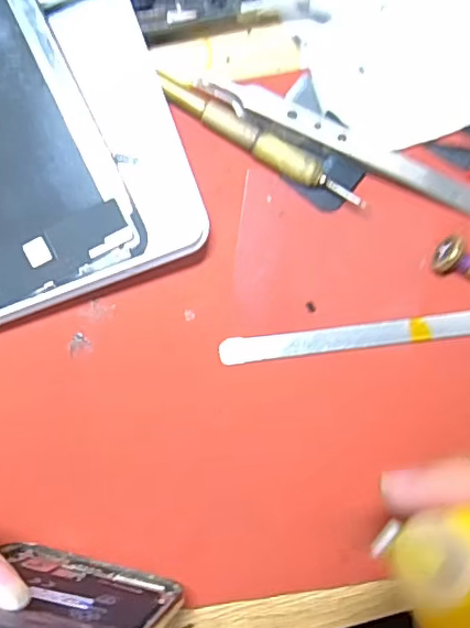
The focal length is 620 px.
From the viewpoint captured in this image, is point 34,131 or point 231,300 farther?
point 231,300

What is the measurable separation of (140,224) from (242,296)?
0.05 meters

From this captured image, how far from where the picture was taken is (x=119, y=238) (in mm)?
219

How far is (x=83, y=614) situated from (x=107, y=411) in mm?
80

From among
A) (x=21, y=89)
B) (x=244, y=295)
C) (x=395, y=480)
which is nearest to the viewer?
(x=395, y=480)

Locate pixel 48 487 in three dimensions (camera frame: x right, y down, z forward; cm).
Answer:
(-7.1, 6.7, 23.0)

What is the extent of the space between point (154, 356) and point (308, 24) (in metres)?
0.14

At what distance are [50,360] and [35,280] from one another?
3.2cm

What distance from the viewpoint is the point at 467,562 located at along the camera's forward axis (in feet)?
0.41

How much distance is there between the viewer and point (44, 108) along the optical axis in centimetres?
21.2

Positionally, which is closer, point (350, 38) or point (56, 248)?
point (56, 248)

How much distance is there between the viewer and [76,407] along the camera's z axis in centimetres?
23.2

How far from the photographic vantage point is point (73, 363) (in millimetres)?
231

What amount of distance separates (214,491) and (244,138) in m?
0.13

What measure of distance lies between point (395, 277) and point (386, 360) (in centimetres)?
3.2

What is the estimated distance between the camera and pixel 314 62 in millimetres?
246

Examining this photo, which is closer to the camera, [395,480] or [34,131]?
[395,480]

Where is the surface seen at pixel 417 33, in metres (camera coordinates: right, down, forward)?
(0.068, -0.106, 0.246)

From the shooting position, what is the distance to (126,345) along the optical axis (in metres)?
0.23

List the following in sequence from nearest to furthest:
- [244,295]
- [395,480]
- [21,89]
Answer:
1. [395,480]
2. [21,89]
3. [244,295]

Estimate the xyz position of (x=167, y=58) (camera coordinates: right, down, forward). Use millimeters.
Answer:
(-26, -98, 241)

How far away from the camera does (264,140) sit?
0.748 feet

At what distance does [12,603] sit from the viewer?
0.463 feet
